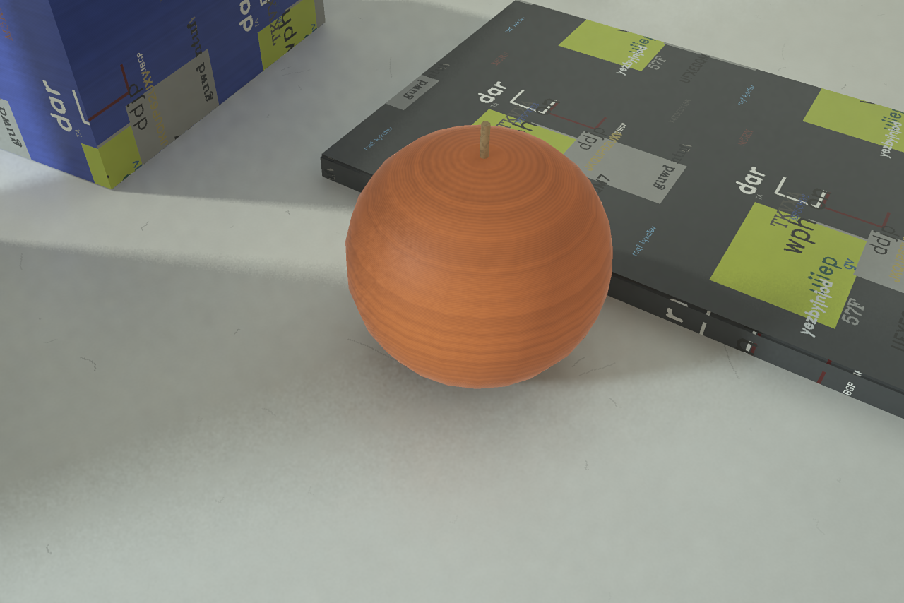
1. In this picture, how far from the camera is the surface at [341, 111]?
0.376 metres.
2. Looking at this photo, would you say the surface at [738, 94] is nearer to the camera than the surface at [211, 404]? Return a boolean.
False
3. Is the surface at [621, 452] farther from the camera than the surface at [722, 274], or is it the other way around?
The surface at [722, 274].
4. how much deeper in the frame is the surface at [631, 164] than the surface at [865, 294]
0.049 metres.
